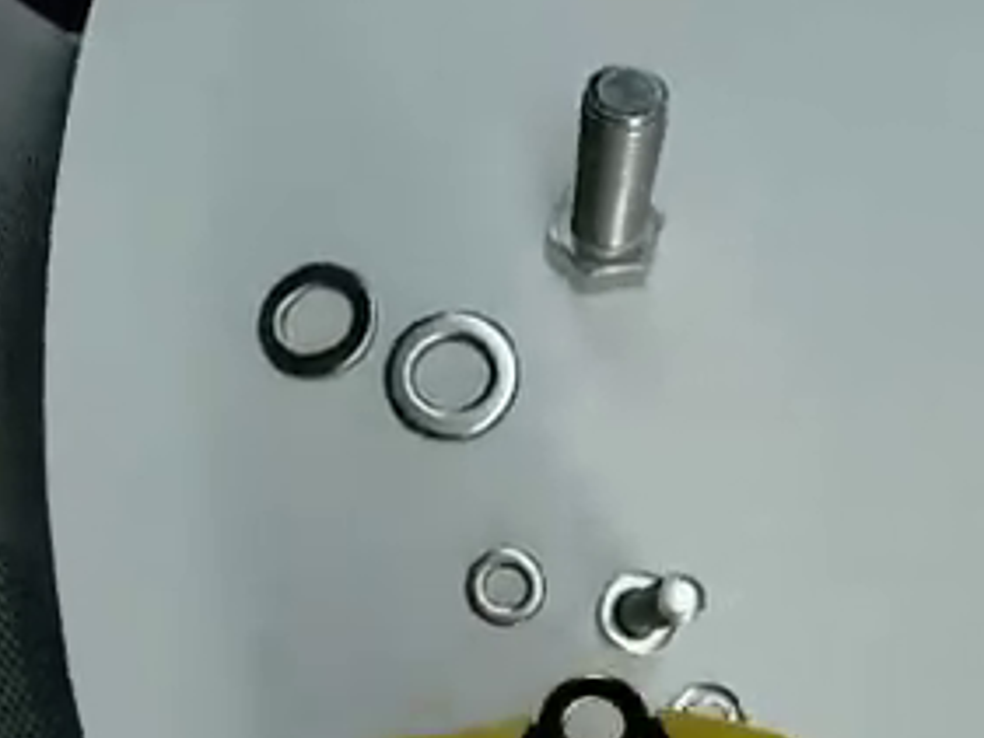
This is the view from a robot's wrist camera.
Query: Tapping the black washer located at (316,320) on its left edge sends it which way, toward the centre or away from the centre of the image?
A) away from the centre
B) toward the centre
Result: B) toward the centre
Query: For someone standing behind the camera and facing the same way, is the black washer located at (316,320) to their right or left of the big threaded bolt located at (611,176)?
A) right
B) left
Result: B) left
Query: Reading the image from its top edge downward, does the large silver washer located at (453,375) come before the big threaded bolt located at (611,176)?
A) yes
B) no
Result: B) no
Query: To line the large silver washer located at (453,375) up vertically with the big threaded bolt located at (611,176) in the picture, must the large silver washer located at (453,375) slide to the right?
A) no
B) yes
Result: B) yes
